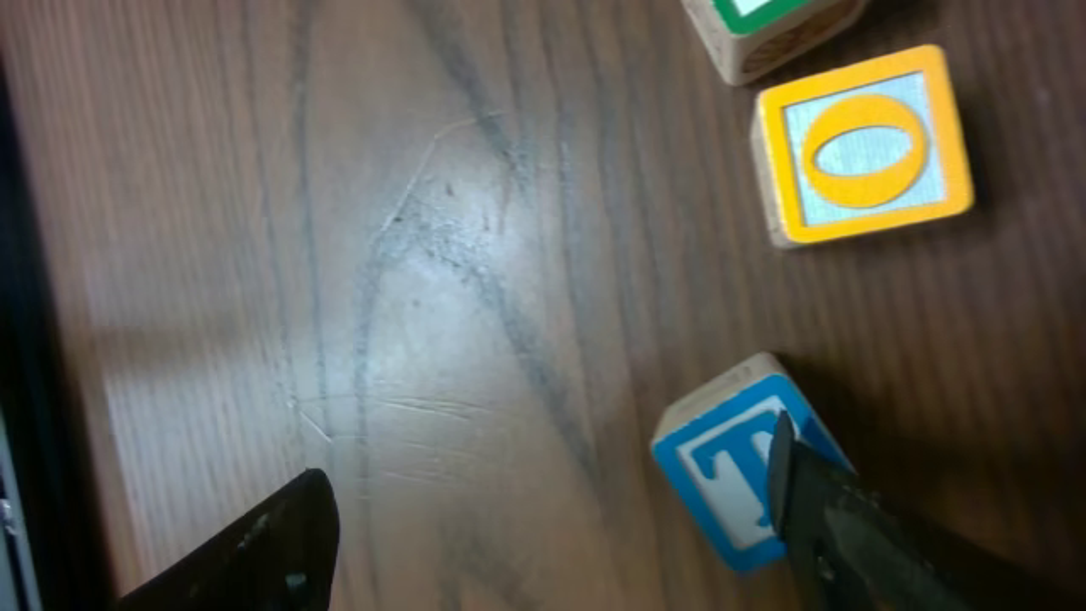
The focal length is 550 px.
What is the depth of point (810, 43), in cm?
11.9
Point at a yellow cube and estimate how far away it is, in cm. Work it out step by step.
Position in the image: (861, 162)
Edges: (842, 69), (876, 230)
Size in the image = √((876 − 842)² + (230 − 69)²) = 165 px
Real size ≈ 2.9 cm
Depth = focal length × real size / size in the image = 550 × 2.9 / 165 = 9.7 cm
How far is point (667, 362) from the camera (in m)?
0.14
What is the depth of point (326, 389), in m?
0.17
